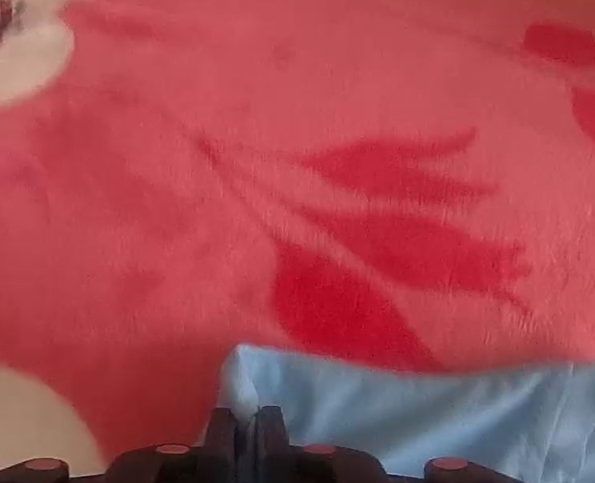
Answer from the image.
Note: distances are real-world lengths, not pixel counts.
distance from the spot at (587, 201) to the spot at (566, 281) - 4.5cm.
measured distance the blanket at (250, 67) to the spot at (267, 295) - 13.5cm.
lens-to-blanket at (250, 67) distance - 28.4cm.
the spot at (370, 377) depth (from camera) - 14.9cm.
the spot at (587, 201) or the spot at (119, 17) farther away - The spot at (119, 17).
